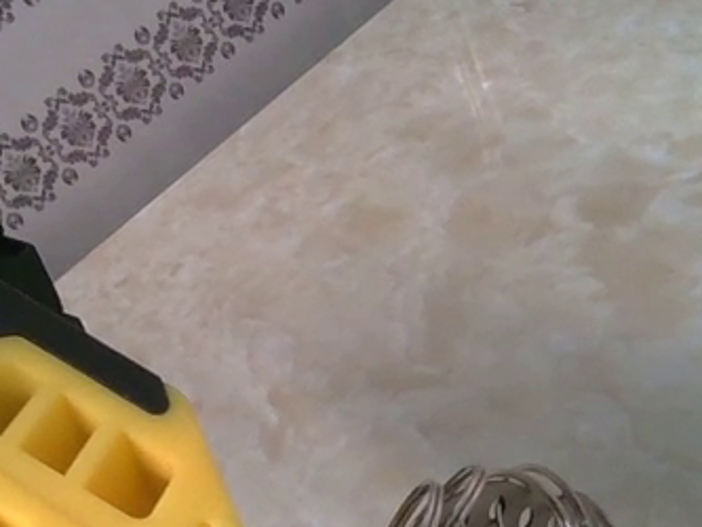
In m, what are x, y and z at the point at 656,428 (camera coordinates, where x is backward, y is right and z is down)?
(-0.352, 0.124, 0.068)

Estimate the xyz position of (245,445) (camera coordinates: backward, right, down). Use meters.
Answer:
(-0.434, -0.056, 0.097)

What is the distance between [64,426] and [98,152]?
2.030 ft

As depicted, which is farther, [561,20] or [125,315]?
[561,20]

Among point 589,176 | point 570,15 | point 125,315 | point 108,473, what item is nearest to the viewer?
point 108,473

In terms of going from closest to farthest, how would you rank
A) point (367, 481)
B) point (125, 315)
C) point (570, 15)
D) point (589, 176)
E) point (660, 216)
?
point (367, 481) < point (660, 216) < point (589, 176) < point (125, 315) < point (570, 15)

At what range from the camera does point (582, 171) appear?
49.1cm

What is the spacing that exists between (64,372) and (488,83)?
52.0 cm

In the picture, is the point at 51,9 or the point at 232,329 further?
the point at 51,9

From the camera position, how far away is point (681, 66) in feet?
1.73

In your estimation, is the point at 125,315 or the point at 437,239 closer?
the point at 437,239

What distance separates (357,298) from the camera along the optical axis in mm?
487

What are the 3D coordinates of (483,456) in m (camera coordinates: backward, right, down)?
(-0.373, 0.058, 0.086)

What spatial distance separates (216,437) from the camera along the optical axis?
446mm

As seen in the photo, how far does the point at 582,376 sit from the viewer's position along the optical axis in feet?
1.26

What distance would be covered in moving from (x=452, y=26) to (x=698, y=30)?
0.20m

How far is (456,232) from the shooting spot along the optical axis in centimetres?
49.5

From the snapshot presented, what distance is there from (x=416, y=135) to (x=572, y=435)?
0.28 m

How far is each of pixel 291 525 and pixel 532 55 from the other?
14.78 inches

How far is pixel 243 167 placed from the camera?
659 millimetres

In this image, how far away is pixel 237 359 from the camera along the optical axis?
1.604 feet

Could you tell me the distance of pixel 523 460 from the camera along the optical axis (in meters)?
0.36

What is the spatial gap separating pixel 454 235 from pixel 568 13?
0.742ft
